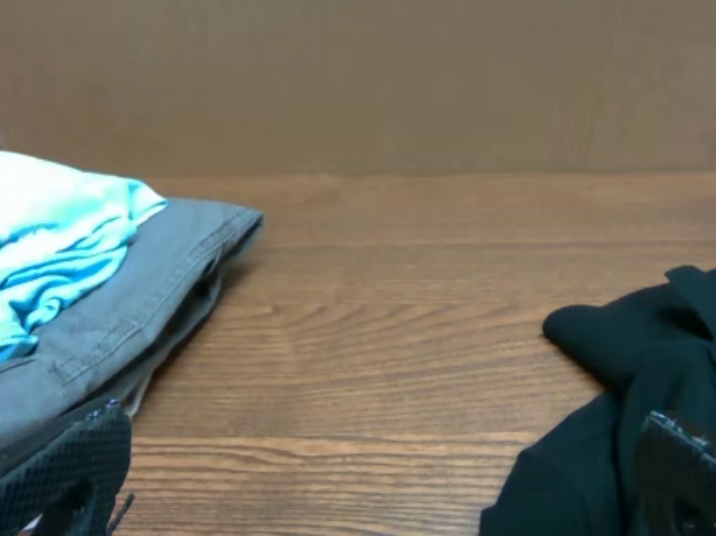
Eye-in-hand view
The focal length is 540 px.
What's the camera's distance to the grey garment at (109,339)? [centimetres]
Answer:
28.3
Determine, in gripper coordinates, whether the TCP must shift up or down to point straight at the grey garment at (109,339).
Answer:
down
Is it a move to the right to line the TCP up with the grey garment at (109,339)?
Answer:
No
